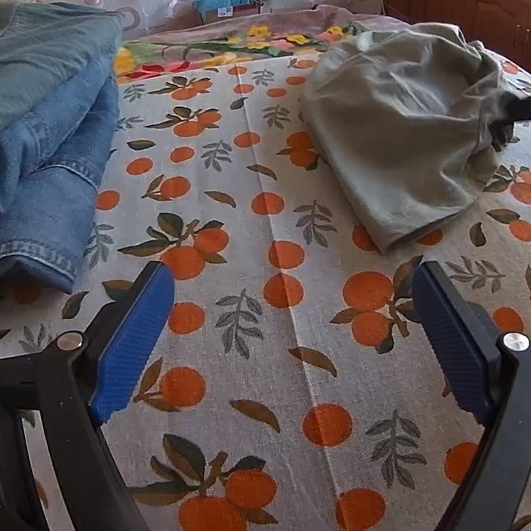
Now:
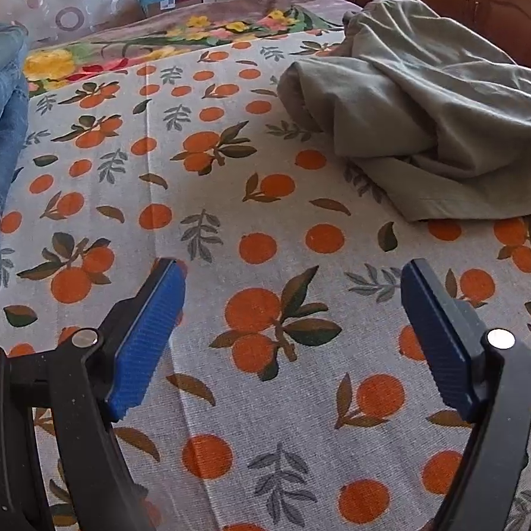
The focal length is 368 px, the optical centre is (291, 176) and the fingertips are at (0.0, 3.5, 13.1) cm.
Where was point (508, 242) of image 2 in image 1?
out of view
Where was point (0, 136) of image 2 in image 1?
[97, 116]
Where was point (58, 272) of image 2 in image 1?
[166, 250]
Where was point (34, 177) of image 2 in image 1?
[130, 160]
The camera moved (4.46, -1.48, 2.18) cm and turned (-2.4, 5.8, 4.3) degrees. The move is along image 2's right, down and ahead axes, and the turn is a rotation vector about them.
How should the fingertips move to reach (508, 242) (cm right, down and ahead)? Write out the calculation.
Same point in image 1: out of view, so can't triangulate
Estimated depth ≈ 19.8 cm
Right of the camera ≈ 13.5 cm
Down from the camera ≈ 4.1 cm
Offset = (right, down, depth) - fingertips = (13.5, 4.1, 19.8) - (0.0, 3.5, 13.1) = (13.5, 0.6, 6.7) cm
Between the fingers? no
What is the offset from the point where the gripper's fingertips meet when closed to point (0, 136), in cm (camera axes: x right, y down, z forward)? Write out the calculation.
Same point in image 1: (97, 116)
Lens distortion: too large to triangulate
Estimated depth ≈ 22.4 cm
Right of the camera ≈ -23.1 cm
Down from the camera ≈ -3.1 cm
Offset = (right, down, depth) - fingertips = (-23.1, -3.1, 22.4) - (0.0, 3.5, 13.1) = (-23.1, -6.6, 9.3) cm
Between the fingers? no
